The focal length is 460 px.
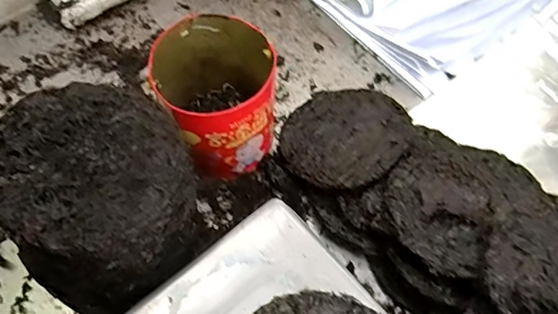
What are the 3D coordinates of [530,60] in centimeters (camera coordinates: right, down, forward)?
(47.2, -18.1, 87.0)

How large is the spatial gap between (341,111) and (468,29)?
0.946 feet

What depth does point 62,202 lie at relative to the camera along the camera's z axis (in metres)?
0.448

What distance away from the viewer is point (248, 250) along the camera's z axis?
0.492 m

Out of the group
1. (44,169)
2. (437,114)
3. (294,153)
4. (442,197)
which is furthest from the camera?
(437,114)

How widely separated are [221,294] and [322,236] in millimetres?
242

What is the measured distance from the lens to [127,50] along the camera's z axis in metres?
0.832

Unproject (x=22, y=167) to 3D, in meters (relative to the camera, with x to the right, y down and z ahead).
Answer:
(-0.259, 0.011, 0.466)

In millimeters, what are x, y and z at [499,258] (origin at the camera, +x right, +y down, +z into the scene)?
(255, 118, 533)

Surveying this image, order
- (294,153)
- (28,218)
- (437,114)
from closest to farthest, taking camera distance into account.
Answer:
1. (28,218)
2. (294,153)
3. (437,114)

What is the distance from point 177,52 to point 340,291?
1.313 feet

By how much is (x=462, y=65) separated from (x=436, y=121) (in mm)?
121

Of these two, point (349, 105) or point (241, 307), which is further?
point (349, 105)

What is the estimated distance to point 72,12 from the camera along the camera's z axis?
836 millimetres

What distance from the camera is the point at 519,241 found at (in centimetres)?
54.0

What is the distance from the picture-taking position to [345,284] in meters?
0.469

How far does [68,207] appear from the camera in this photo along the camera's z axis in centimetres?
44.5

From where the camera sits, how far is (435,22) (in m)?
0.806

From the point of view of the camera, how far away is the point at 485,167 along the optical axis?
0.630 metres

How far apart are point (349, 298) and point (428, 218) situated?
188mm

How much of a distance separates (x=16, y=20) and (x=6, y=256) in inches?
17.91

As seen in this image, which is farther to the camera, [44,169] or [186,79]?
[186,79]

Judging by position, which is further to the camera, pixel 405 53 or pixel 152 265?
pixel 405 53
